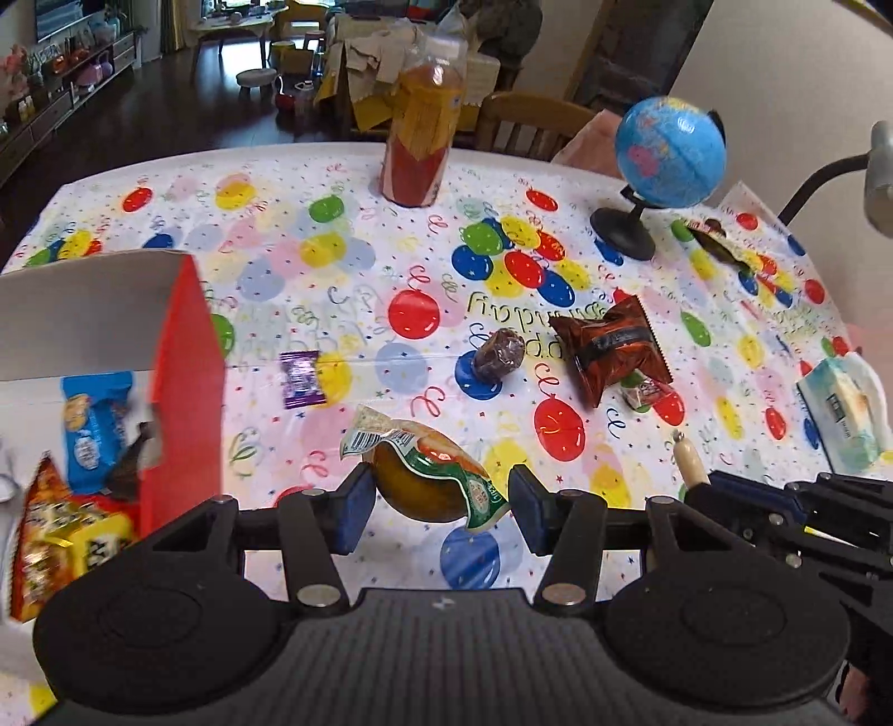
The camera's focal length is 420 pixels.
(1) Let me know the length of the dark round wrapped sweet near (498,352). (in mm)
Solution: 45 millimetres
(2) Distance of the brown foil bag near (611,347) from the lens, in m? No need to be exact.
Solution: 0.30 metres
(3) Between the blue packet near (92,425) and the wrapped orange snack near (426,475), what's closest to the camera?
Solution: the wrapped orange snack
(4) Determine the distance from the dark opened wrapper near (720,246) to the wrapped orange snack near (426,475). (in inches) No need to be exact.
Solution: 25 inches
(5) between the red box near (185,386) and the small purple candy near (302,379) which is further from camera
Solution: the small purple candy
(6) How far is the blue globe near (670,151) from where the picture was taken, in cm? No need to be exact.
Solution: 34 centimetres
